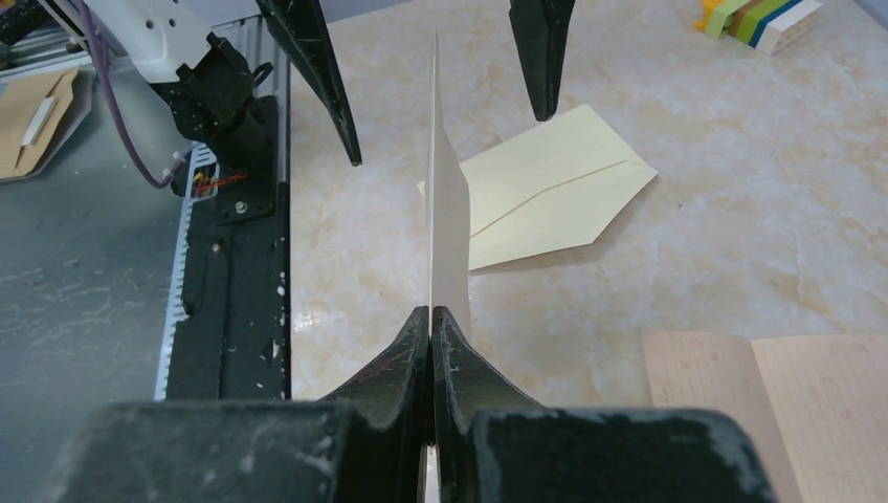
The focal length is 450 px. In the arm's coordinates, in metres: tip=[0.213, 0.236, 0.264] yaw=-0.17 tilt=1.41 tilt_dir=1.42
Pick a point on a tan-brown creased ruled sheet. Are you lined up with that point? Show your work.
Tan-brown creased ruled sheet: at (800, 387)
Where the gripper would land if it went straight down: (477, 438)
Offset right in the image ≈ 0.251 m
Offset up in the image ≈ 0.030 m
Image right, in the arm's axes = (cos(yaw), sin(yaw)) = (cos(-0.17), sin(-0.17)) = (0.986, -0.169)
Image up, in the arm's axes = (-sin(yaw), cos(yaw)) = (0.169, 0.986)
Move = offset right × image right + offset up × image up = 0.251 × (0.986, -0.169) + 0.030 × (0.169, 0.986) = (0.253, -0.013) m
New position = tip + move = (0.213, 0.236) + (0.253, -0.013) = (0.466, 0.223) m
Length of the move = √(0.253² + (-0.013)²) = 0.253 m
Lined up (within 0.02 m)? 0.253 ≥ 0.02, so no
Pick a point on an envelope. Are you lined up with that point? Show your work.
Envelope: at (556, 178)
Where the gripper would land if it went straight down: (477, 438)
Offset right in the image ≈ 0.093 m
Offset up in the image ≈ 0.253 m
Image right, in the arm's axes = (cos(yaw), sin(yaw)) = (cos(-0.17), sin(-0.17)) = (0.986, -0.169)
Image up, in the arm's axes = (-sin(yaw), cos(yaw)) = (0.169, 0.986)
Move = offset right × image right + offset up × image up = 0.093 × (0.986, -0.169) + 0.253 × (0.169, 0.986) = (0.134, 0.234) m
New position = tip + move = (0.213, 0.236) + (0.134, 0.234) = (0.347, 0.470) m
Length of the move = √(0.134² + 0.234²) = 0.270 m
Lined up (within 0.02 m)? 0.270 ≥ 0.02, so no
